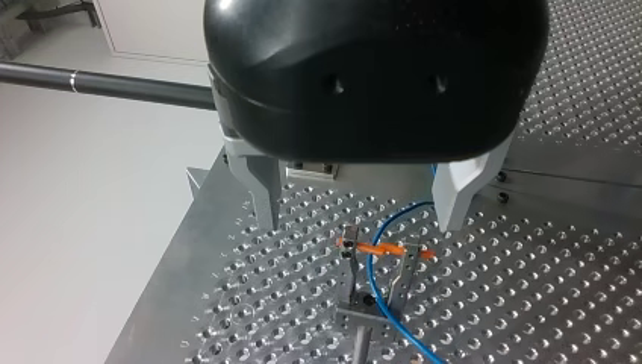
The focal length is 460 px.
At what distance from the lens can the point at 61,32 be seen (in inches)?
81.86

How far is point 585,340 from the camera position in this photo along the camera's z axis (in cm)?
33.6

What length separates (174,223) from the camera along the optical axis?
139.2 cm

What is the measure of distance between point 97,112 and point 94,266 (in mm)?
741

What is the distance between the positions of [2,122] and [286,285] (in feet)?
6.016

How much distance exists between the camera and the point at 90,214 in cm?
141.8

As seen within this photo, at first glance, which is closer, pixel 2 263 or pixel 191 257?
pixel 191 257

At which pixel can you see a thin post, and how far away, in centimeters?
[361,342], 23.4 centimeters

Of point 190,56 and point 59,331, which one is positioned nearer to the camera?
point 59,331

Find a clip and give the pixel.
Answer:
[388, 249]

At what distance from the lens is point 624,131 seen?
513 millimetres

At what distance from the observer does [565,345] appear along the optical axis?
33.4 centimetres

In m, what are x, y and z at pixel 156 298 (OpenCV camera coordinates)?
(-0.131, 0.078, 0.356)

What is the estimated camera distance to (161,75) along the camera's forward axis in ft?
6.038

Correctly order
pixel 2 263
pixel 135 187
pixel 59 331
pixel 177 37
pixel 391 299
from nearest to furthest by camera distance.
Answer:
1. pixel 391 299
2. pixel 59 331
3. pixel 2 263
4. pixel 135 187
5. pixel 177 37

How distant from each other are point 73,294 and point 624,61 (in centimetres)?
130.4

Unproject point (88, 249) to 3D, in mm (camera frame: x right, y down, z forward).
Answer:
(-682, 152, 1326)

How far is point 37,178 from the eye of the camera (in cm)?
152.4

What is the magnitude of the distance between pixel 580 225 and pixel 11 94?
2113 millimetres
